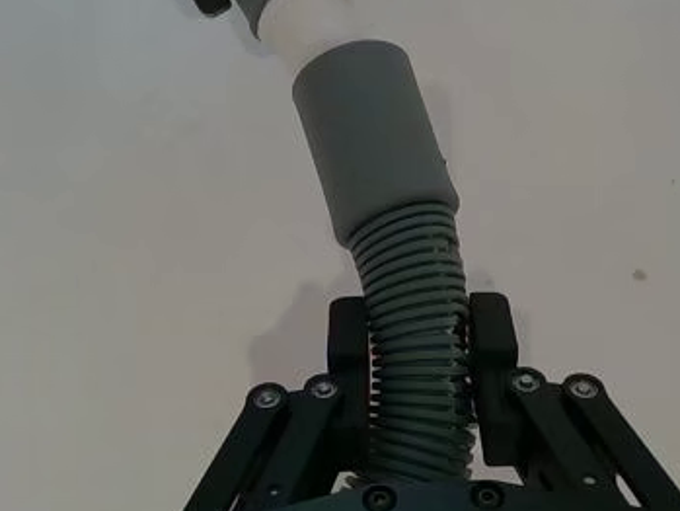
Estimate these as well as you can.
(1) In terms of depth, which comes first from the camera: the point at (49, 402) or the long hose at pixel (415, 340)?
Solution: long hose at pixel (415, 340)
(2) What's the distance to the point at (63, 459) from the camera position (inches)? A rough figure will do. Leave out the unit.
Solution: 10
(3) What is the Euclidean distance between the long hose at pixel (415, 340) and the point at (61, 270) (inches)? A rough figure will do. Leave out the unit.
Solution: 7
